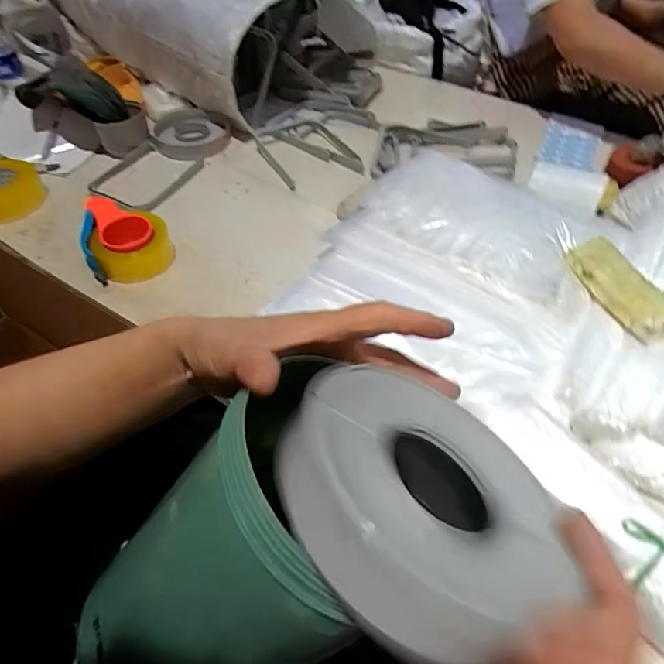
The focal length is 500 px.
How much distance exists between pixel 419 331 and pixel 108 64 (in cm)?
111.7

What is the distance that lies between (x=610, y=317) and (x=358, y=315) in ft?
1.571

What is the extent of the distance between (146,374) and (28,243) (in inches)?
26.30

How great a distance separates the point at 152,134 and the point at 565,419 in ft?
3.219

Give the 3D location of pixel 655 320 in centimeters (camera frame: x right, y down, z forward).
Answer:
(38.9, -1.4, 60.2)

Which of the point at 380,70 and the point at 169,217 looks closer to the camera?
the point at 169,217

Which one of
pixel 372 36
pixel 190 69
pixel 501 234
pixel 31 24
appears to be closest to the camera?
pixel 501 234

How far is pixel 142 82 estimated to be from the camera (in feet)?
3.897

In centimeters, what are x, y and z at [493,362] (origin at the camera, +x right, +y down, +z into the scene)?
(19.7, 3.7, 61.1)

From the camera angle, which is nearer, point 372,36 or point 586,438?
point 586,438

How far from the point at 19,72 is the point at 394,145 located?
2.463ft

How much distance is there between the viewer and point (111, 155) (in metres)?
1.030

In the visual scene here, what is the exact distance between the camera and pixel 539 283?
2.205ft

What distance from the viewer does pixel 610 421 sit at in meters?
0.563

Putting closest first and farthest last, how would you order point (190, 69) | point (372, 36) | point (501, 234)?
point (501, 234), point (190, 69), point (372, 36)

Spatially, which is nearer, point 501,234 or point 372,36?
point 501,234

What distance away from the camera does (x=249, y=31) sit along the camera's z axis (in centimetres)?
97.9

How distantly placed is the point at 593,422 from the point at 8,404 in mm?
578

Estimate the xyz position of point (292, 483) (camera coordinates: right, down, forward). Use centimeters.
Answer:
(-1.7, 6.7, 22.2)

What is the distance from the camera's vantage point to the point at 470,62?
4.111 ft

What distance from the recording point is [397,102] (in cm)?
125.7

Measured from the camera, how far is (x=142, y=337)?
1.151 ft

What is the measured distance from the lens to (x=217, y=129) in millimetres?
1061
